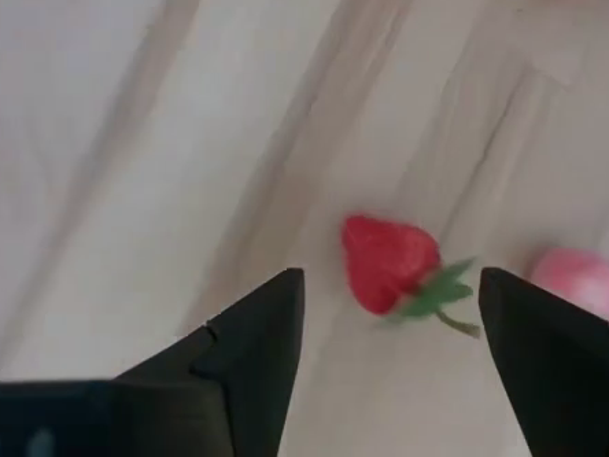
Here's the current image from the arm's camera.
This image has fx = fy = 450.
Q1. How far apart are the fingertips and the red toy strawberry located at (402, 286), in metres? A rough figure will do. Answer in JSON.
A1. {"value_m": 0.03}

